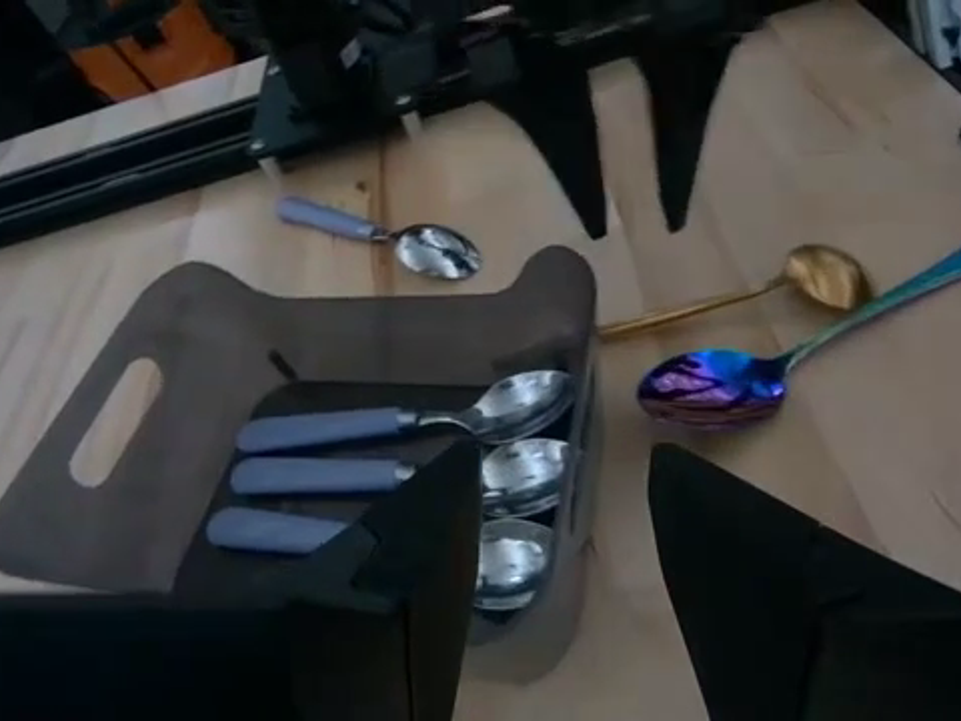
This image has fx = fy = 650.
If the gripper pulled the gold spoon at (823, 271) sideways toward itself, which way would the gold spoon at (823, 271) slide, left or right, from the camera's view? left
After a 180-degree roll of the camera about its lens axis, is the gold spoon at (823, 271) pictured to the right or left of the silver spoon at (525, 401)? left
